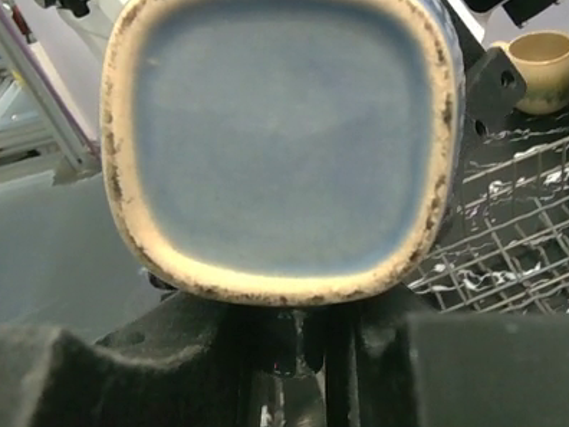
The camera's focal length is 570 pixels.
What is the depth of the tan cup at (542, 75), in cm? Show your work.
Actual size ≈ 11.1 cm
Edges: (532, 34), (552, 113)
Size in pixels = √((552 − 532)² + (113 − 34)²) = 81 px
Distance from the camera = focal length × actual size ÷ size in pixels = 570 × 11.1 ÷ 81 = 78.1 cm
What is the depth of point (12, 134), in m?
1.011
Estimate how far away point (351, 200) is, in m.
0.084
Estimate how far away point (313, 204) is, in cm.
8.4
